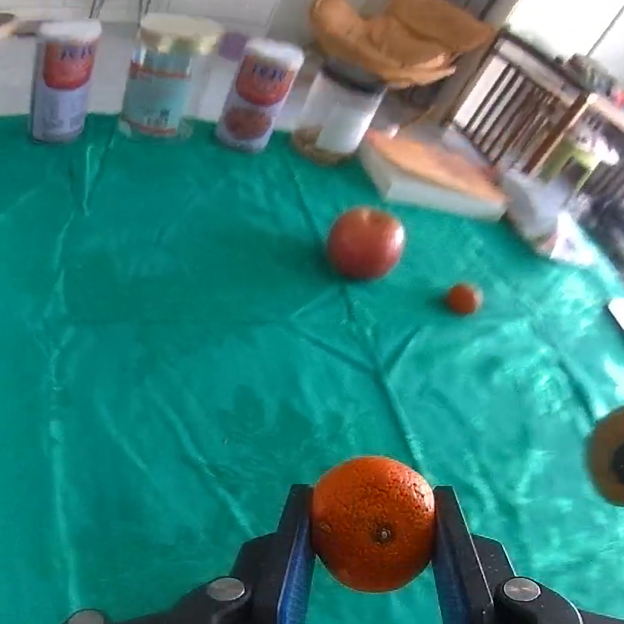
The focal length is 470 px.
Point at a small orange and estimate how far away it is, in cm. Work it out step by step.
Position in the image: (373, 508)
Edges: (372, 455), (372, 591)
Apparent size = 591 - 455 = 136 px
Physical size ≈ 3.4 cm
Distance from the camera = focal length * physical size / apparent size = 470 * 3.4 / 136 = 11.8 cm
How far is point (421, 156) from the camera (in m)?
0.602
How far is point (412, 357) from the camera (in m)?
0.401
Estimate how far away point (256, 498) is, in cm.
27.0
